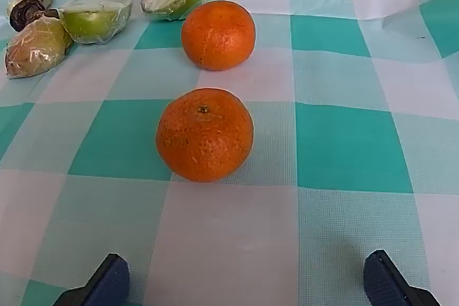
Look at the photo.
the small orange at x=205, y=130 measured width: 4.1cm
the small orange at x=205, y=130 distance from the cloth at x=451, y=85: 17.7cm
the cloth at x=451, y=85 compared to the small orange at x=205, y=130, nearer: The small orange
